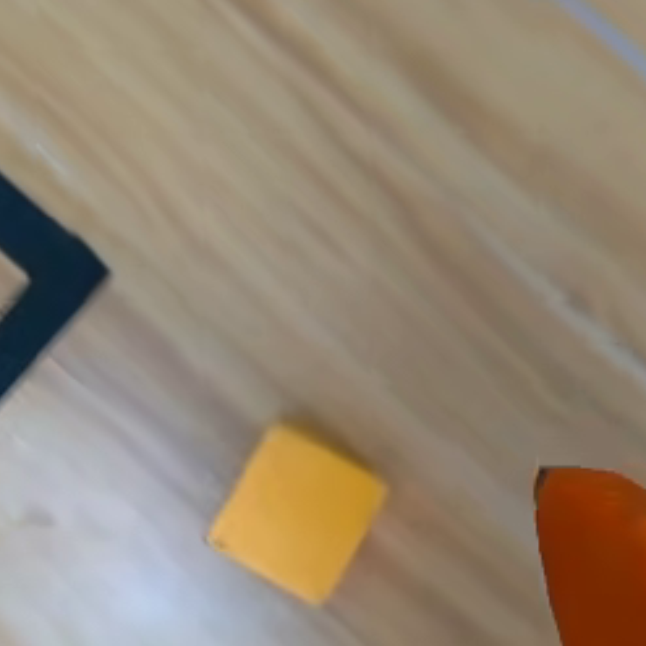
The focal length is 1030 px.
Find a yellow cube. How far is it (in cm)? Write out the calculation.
Pixel: (294, 519)
Edge pixels: (264, 574), (334, 451)
Size in the image = √((334 - 264)² + (574 - 451)²) = 142 px
Physical size ≈ 4.3 cm
Depth = focal length · physical size / size in the image = 1030 · 4.3 / 142 = 31.2 cm
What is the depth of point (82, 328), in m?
0.34
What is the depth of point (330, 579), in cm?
30.9
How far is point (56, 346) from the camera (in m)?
0.34
